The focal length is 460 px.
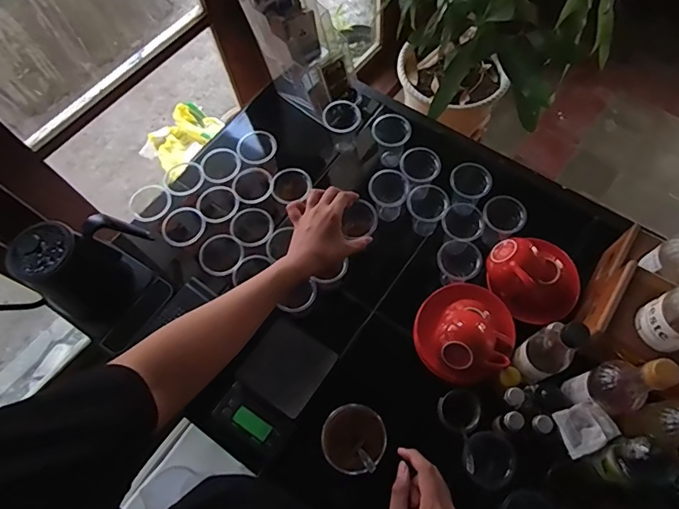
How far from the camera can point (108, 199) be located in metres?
2.115

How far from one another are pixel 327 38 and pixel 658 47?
186.9 centimetres

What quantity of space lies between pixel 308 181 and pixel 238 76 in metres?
0.458

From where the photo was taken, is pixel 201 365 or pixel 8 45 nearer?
pixel 201 365

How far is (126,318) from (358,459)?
0.470 meters

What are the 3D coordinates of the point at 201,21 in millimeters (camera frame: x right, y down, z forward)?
(-293, -497, 1002)

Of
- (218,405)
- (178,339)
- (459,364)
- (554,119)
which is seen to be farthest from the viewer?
(554,119)

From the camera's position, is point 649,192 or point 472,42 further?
point 649,192

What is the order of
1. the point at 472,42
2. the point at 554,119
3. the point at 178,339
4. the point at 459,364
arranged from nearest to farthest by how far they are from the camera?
the point at 178,339, the point at 459,364, the point at 472,42, the point at 554,119

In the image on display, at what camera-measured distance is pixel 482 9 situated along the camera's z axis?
2.786ft

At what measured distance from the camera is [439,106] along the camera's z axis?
3.217 ft

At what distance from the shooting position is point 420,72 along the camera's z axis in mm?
1348

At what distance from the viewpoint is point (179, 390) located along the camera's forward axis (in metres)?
0.498

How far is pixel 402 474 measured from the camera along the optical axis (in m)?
0.536

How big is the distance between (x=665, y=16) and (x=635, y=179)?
85.7 centimetres

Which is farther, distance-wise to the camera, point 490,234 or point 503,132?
point 503,132

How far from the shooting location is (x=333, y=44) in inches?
36.08

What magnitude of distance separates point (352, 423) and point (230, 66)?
85.1cm

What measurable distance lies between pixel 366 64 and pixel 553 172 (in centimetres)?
91.0

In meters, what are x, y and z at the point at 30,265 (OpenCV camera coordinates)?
(-0.448, 0.016, 0.701)

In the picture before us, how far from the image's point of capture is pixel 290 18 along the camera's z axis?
2.901 feet

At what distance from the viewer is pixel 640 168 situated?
5.784 ft

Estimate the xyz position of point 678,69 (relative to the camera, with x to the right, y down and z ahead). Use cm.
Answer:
(150.8, -82.2, 194.3)
